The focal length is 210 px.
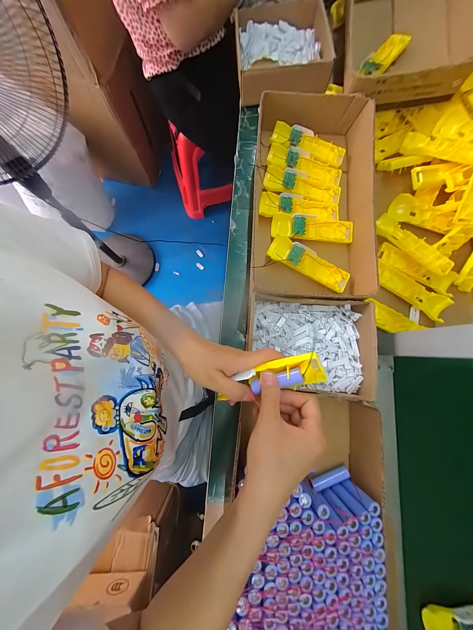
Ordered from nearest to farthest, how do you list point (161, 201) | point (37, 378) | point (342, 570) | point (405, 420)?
point (37, 378)
point (342, 570)
point (405, 420)
point (161, 201)

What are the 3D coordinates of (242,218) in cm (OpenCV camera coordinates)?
(1.3, -21.5, 46.5)

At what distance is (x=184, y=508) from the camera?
806mm

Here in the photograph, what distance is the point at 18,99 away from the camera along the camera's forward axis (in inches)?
17.90

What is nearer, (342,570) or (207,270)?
(342,570)

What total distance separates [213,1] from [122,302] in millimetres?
733

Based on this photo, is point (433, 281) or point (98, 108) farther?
point (98, 108)

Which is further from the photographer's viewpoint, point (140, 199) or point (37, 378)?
point (140, 199)

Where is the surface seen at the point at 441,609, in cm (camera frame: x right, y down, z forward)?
(32.2, 46.5, 32.7)

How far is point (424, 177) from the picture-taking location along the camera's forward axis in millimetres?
432

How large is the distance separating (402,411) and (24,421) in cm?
95.0

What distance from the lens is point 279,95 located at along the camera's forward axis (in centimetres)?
42.6

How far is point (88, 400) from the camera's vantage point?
0.660 ft

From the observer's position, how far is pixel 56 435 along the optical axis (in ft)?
0.559

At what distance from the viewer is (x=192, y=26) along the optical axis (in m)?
0.516

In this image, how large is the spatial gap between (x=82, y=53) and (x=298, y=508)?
1378 mm

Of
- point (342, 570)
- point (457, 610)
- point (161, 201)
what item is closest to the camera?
point (342, 570)

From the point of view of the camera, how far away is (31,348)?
0.167 m

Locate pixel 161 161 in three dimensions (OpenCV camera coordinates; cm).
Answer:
(-45.0, -91.9, 124.3)

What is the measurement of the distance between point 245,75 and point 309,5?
256 millimetres

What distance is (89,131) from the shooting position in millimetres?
1056

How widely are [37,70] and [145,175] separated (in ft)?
2.909

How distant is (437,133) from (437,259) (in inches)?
11.04
